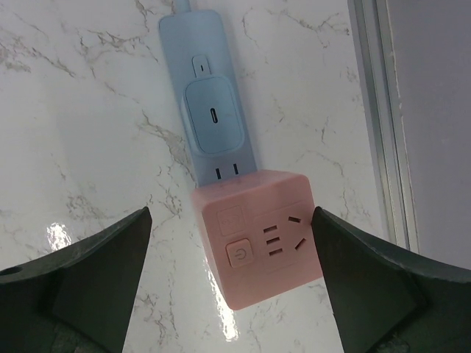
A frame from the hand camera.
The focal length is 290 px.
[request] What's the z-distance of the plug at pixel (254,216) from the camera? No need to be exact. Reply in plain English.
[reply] The plug at pixel (254,216) is at a depth of 6 inches.
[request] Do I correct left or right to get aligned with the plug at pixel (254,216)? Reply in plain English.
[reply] In this image, the plug at pixel (254,216) sits on the gripper's right.
